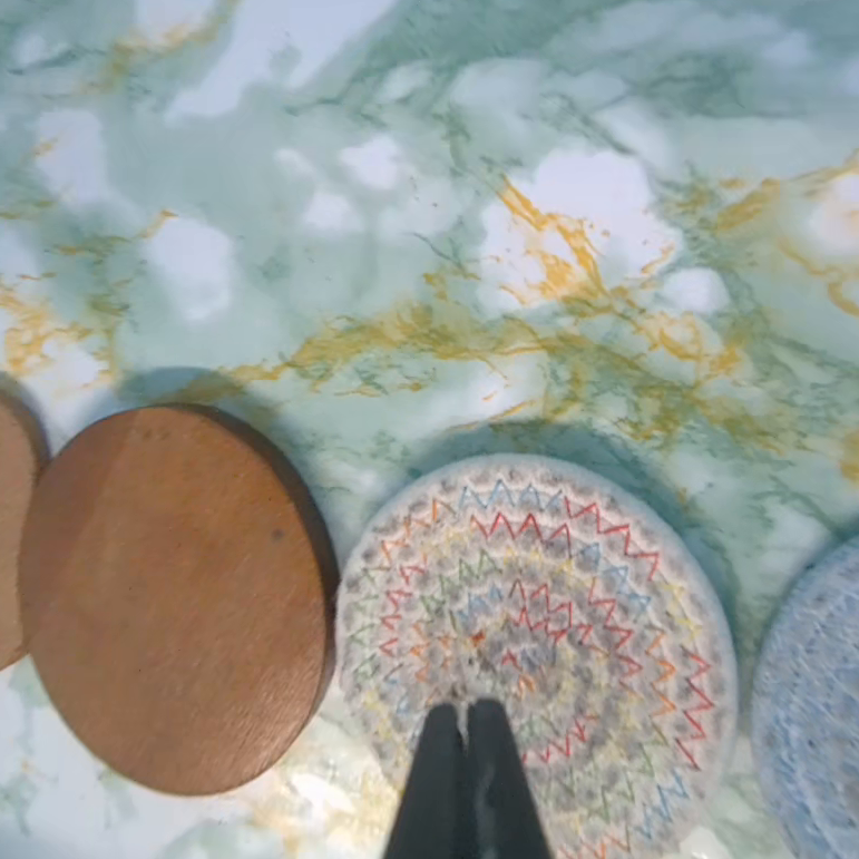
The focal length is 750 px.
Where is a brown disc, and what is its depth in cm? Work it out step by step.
Location: (177, 583)
Endpoints: (168, 792), (185, 407)
Size in pixels = √((185 - 168)² + (792 - 407)²) = 385 px
Actual size ≈ 11.0 cm
Depth = focal length · actual size / size in pixels = 750 · 11.0 / 385 = 21.4 cm
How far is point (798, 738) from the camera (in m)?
0.176
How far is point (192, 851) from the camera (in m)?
0.235
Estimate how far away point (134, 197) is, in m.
0.231
